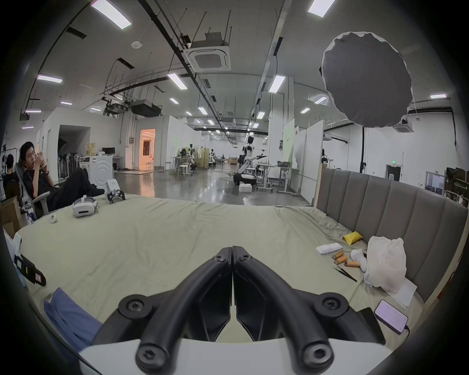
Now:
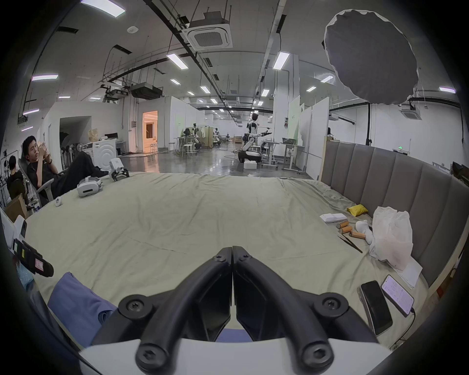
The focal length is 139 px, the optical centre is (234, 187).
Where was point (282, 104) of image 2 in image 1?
[276, 126]
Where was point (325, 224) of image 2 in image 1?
[321, 256]
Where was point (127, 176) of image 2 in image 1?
[123, 198]
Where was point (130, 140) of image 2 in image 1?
[127, 156]
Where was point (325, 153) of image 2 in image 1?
[320, 178]
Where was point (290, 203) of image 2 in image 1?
[287, 235]
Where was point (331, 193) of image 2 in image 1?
[326, 221]
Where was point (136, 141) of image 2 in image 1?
[132, 158]
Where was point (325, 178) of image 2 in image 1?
[320, 204]
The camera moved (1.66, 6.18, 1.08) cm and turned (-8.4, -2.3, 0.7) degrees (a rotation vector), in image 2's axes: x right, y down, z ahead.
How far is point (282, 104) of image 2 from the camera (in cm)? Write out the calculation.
Match in image 1: (276, 126)
Lens distortion: too large to triangulate
Depth ≈ 492.7 cm
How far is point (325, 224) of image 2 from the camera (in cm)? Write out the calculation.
Match in image 1: (321, 256)
Lens distortion: too large to triangulate
Depth ≈ 46.5 cm
